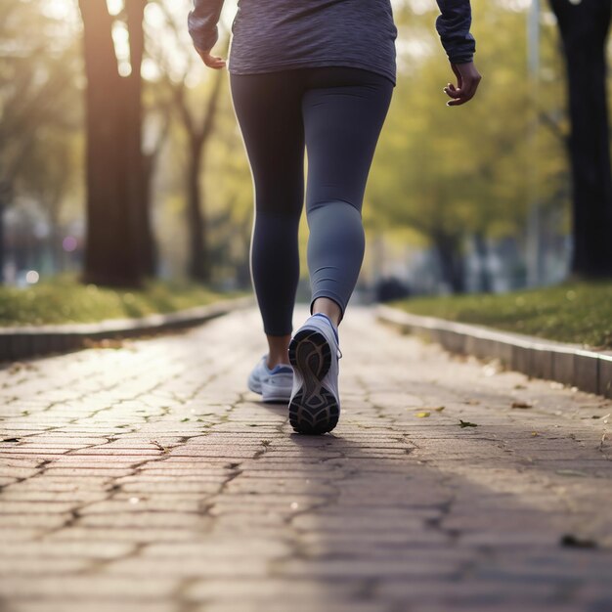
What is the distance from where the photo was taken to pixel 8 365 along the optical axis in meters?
7.98

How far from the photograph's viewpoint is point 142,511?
2871mm

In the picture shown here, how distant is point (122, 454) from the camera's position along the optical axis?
3787 mm

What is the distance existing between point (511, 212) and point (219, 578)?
3307 centimetres

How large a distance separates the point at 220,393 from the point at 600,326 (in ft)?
9.34

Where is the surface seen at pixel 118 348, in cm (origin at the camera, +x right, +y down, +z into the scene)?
(-169, 38, 1018)

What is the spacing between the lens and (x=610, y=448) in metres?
3.98

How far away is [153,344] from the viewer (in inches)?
446

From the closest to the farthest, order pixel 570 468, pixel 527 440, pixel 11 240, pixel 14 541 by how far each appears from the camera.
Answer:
pixel 14 541, pixel 570 468, pixel 527 440, pixel 11 240

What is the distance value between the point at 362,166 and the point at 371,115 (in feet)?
0.65

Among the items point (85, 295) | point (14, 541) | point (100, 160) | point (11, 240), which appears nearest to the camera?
point (14, 541)

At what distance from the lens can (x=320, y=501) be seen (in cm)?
300

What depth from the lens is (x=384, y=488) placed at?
317 cm

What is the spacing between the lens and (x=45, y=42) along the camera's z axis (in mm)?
29969

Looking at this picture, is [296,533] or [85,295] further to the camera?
[85,295]

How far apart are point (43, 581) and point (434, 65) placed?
3155 centimetres

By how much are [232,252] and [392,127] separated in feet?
101

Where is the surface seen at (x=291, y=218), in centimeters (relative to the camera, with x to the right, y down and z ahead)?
(-6, -38, 491)

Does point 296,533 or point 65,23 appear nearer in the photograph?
point 296,533

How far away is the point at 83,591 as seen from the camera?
7.06ft

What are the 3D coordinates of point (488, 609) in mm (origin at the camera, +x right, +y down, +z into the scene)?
(333, 554, 2059)

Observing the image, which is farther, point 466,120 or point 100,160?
point 466,120

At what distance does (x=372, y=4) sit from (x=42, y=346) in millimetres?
5445
